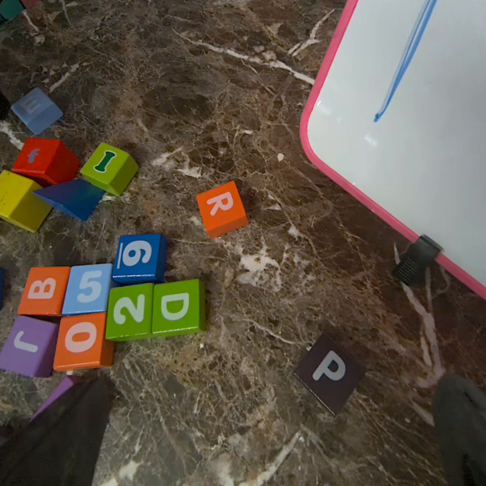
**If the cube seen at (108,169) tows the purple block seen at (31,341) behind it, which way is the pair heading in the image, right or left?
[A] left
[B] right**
[B]

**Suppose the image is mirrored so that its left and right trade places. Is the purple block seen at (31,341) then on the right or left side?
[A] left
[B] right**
[B]

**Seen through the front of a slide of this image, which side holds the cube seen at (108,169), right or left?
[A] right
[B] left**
[B]

